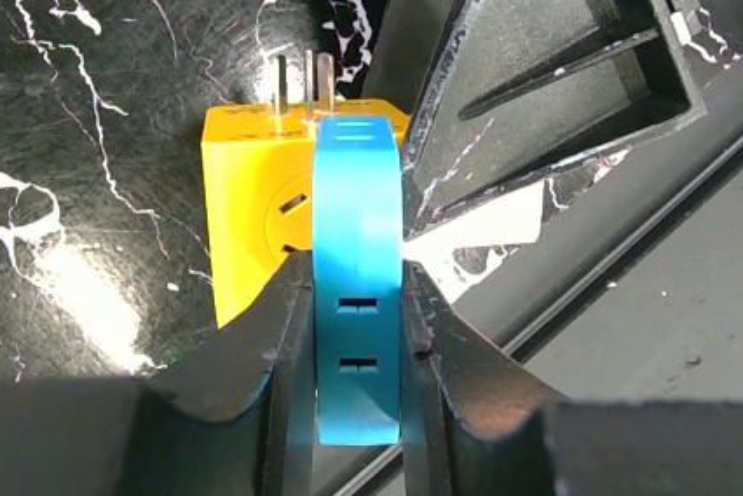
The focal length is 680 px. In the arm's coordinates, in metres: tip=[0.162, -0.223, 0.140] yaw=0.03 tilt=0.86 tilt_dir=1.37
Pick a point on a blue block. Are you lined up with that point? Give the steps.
Blue block: pixel (358, 175)
Going straight down, the gripper lands at: (361, 274)
Gap right in the image ≈ -0.007 m
Gap up in the image ≈ 0.022 m
Image right, in the arm's axes = (cos(yaw), sin(yaw)) = (cos(0.03), sin(0.03)) = (1.000, 0.030)
Image up, in the arm's axes = (-sin(yaw), cos(yaw)) = (-0.030, 1.000)
Move = gap right × image right + gap up × image up = -0.007 × (1.000, 0.030) + 0.022 × (-0.030, 1.000) = (-0.008, 0.022) m
Target = tip + move = (0.162, -0.223) + (-0.008, 0.022) = (0.154, -0.201) m
Length of the move = √((-0.008)² + 0.022²) = 0.023 m
Lined up (within 0.02 m)? 0.023 ≥ 0.02, so no
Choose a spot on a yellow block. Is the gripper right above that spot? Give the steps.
Yellow block: pixel (257, 152)
Going straight down, the gripper lands at: (361, 274)
Gap right in the image ≈ -0.020 m
Gap up in the image ≈ 0.027 m
Image right, in the arm's axes = (cos(yaw), sin(yaw)) = (cos(0.03), sin(0.03)) = (1.000, 0.030)
Image up, in the arm's axes = (-sin(yaw), cos(yaw)) = (-0.030, 1.000)
Move = gap right × image right + gap up × image up = -0.020 × (1.000, 0.030) + 0.027 × (-0.030, 1.000) = (-0.021, 0.026) m
Target = tip + move = (0.162, -0.223) + (-0.021, 0.026) = (0.141, -0.197) m
Length of the move = √((-0.021)² + 0.026²) = 0.033 m
Lined up (within 0.02 m)? 0.033 ≥ 0.02, so no
